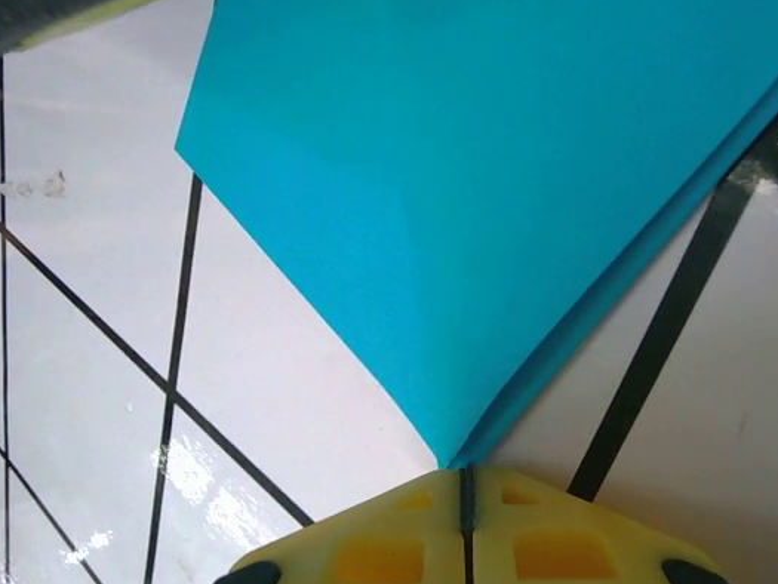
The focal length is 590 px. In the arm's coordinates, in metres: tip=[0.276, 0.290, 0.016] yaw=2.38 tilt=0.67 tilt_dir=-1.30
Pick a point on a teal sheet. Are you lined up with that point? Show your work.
Teal sheet: pixel (461, 123)
Spot straight below the gripper: (484, 489)
Offset right in the image ≈ -0.001 m
Offset up in the image ≈ 0.059 m
Image right, in the arm's axes = (cos(yaw), sin(yaw)) = (cos(2.38), sin(2.38)) = (-0.724, 0.690)
Image up, in the arm's axes = (-sin(yaw), cos(yaw)) = (-0.690, -0.724)
Move = offset right × image right + offset up × image up = -0.001 × (-0.724, 0.690) + 0.059 × (-0.690, -0.724) = (-0.040, -0.043) m
New position = tip + move = (0.276, 0.290) + (-0.040, -0.043) = (0.236, 0.247) m
Length of the move = √((-0.040)² + (-0.043)²) = 0.059 m
Lined up (within 0.02 m)? 0.059 ≥ 0.02, so no
